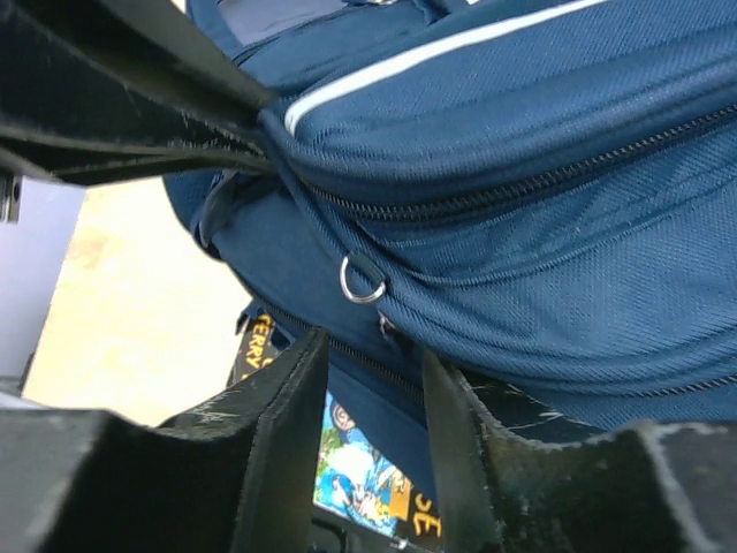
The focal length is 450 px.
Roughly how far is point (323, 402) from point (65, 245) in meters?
0.46

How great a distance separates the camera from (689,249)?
0.349 feet

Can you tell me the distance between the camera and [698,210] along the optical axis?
107 millimetres

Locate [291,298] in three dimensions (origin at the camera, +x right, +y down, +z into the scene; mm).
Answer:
(-34, 6, 177)

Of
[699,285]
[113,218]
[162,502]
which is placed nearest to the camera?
[162,502]

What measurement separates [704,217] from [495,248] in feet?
0.16

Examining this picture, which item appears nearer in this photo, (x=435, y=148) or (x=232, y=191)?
(x=435, y=148)

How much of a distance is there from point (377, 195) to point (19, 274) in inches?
18.83

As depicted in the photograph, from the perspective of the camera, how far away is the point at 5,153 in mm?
110

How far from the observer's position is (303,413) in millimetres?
101

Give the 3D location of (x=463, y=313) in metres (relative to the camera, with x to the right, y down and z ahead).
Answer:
(0.021, 0.007, 0.111)

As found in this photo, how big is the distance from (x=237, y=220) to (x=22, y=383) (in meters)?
0.38

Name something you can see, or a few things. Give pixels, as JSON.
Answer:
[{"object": "small metal ring", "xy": [361, 280]}]

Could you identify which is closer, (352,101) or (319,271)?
(352,101)

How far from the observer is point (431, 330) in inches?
4.39

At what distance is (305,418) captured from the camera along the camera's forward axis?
0.10m

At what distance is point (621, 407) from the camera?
11.0 cm

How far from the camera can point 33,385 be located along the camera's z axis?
0.42m
